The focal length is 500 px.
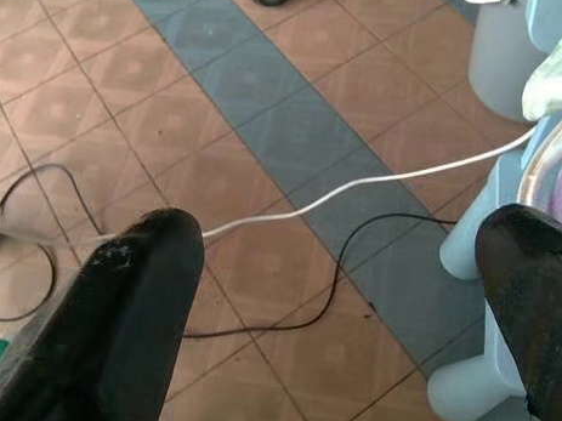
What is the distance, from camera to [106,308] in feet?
0.212

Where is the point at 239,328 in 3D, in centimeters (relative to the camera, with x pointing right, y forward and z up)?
(-7.0, 85.6, -20.4)

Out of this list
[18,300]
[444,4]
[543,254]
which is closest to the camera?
[543,254]

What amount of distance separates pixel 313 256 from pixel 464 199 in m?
0.298

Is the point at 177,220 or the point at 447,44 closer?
the point at 177,220

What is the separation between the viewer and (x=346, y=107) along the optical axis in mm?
999

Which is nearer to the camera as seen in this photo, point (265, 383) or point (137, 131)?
point (265, 383)

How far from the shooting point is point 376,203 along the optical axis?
2.981ft

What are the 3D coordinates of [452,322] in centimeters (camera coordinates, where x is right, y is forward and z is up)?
(28.8, 80.6, -18.8)

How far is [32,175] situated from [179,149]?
30.8cm

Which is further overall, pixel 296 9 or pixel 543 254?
pixel 296 9

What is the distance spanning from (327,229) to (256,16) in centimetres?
55.2

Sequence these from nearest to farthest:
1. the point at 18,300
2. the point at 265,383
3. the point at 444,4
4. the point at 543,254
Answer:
1. the point at 543,254
2. the point at 265,383
3. the point at 18,300
4. the point at 444,4

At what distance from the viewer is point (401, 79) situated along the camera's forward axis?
1.008m

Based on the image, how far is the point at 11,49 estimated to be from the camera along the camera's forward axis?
118.0cm

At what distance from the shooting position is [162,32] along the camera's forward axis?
114.9 cm

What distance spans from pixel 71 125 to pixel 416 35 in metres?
0.770

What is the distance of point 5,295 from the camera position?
93.7cm

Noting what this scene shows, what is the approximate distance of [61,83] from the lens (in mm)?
1122

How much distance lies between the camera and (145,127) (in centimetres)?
104.8

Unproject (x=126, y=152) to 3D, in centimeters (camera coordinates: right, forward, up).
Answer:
(-31.5, 102.9, 12.0)

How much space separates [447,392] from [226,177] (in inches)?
21.84

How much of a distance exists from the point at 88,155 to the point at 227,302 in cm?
44.1
